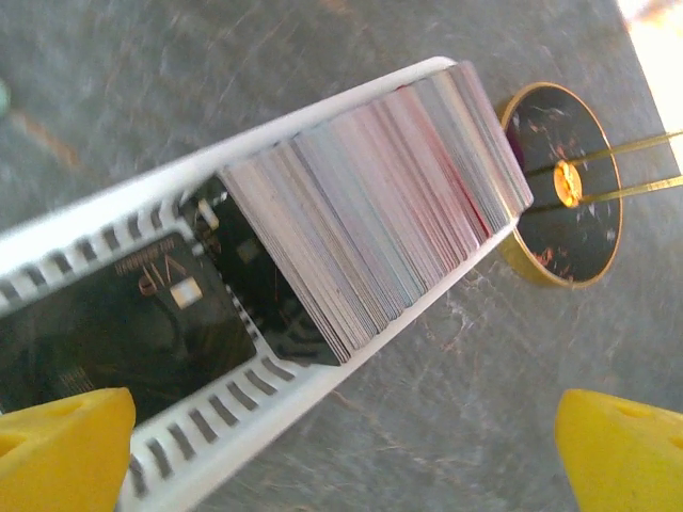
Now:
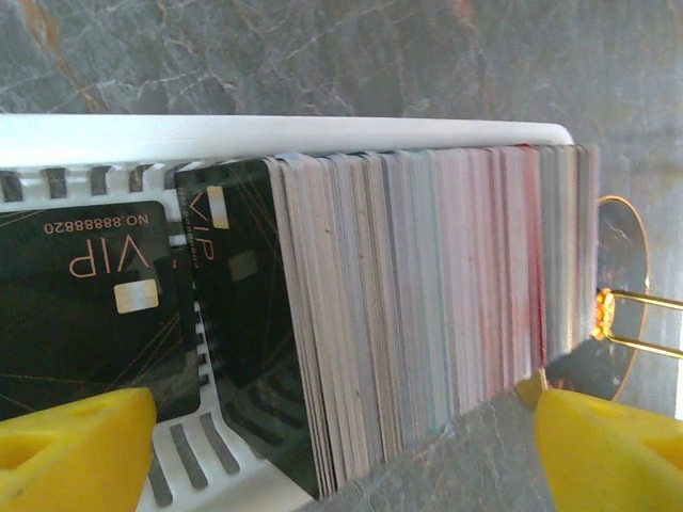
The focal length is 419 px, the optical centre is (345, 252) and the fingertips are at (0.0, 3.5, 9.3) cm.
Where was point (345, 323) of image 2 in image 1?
[309, 249]
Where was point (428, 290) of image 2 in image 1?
[361, 209]
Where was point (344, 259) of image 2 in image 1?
[291, 211]
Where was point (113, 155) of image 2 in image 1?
[132, 209]
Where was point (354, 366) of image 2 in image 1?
[327, 273]
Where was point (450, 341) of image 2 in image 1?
[396, 239]
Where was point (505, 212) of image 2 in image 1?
[402, 138]
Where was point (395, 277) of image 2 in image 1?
[332, 209]
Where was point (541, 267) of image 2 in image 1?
[453, 164]
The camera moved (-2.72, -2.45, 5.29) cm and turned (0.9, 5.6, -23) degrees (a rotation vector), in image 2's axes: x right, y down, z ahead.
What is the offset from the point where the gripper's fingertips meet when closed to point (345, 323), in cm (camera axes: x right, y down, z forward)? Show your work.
Same point in image 1: (309, 249)
Lens distortion: small
With the camera's turn undone = (309, 249) rotated by (-0.9, -5.6, 23) degrees = (271, 233)
Shift in y = 233 − 323 = -90 px
Pixels from centre = 233 − 252 = -19 px
Depth = (focal length × move down − pixels from centre × move ahead) ÷ shift = (419 × (-2.45) − (-19) × 5.29) ÷ (-90) = (-1026.55 − (-100.51)) ÷ (-90) = -926.04 ÷ (-90) = 10.3 cm
Right of the camera = (x − centre x) × depth ÷ focal length = (345 − 345) × 10.3 ÷ 419 = 0.0 cm
Down from the camera = (y − centre y) × depth ÷ focal length = (323 − 252) × 10.3 ÷ 419 = 1.7 cm
From the fingertips = (right, down, depth) − fingertips = (0.0, 1.7, 10.3) − (0.0, 3.5, 9.3) = (0.0, -1.8, 1.0) cm
Is that point where the fingertips would close? no
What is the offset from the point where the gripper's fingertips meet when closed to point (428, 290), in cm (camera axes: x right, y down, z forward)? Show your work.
Same point in image 1: (361, 209)
Lens distortion: small
With the camera's turn undone = (361, 209) rotated by (-0.9, -5.6, 23) degrees = (335, 217)
Shift in x = 335 − 428 = -93 px
Pixels from centre = 335 − 345 = -10 px
Depth = (focal length × move right − pixels from centre × move ahead) ÷ shift = (419 × (-2.72) − (-10) × 5.29) ÷ (-93) = (-1139.68 − (-52.9)) ÷ (-93) = -1086.78 ÷ (-93) = 11.7 cm
Right of the camera = (x − centre x) × depth ÷ focal length = (428 − 345) × 11.7 ÷ 419 = 2.3 cm
Down from the camera = (y − centre y) × depth ÷ focal length = (290 − 252) × 11.7 ÷ 419 = 1.1 cm
From the fingertips = (right, down, depth) − fingertips = (2.3, 1.1, 11.7) − (0.0, 3.5, 9.3) = (2.3, -2.4, 2.4) cm
Is that point where the fingertips would close? no
